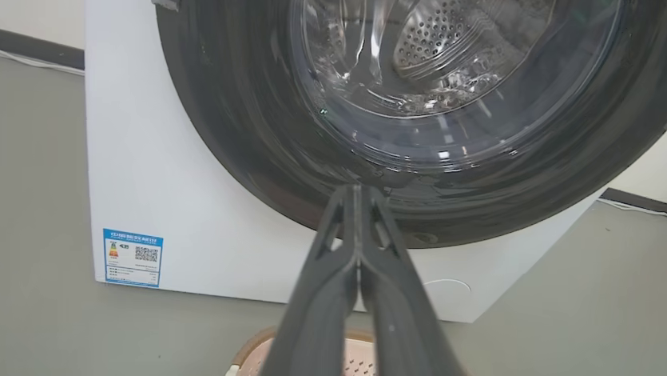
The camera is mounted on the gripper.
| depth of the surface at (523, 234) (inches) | 20 |
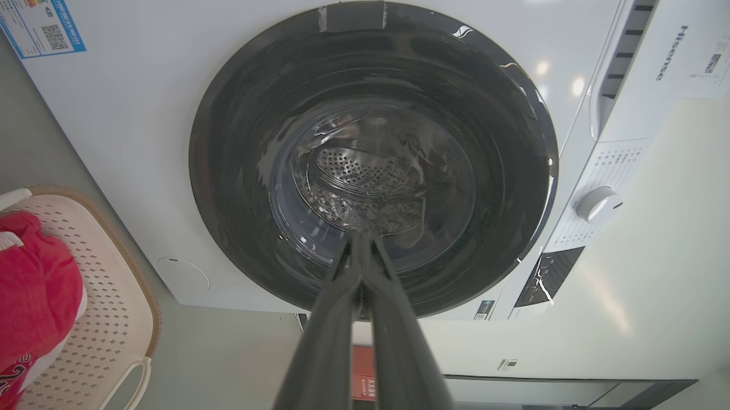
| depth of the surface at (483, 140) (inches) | 13 |
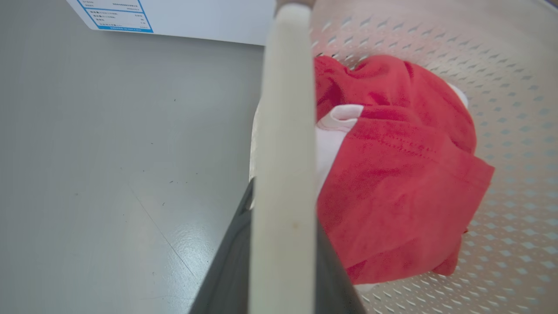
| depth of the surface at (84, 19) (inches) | 9 |
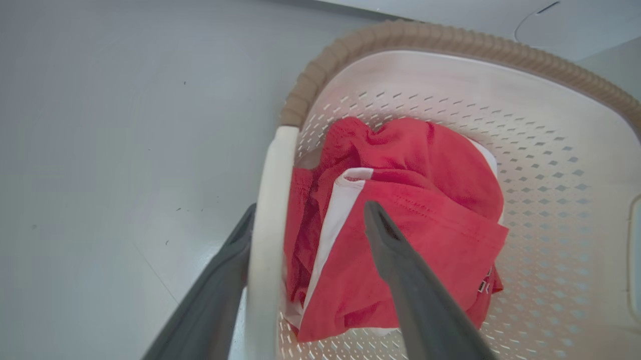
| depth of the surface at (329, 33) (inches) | 9 |
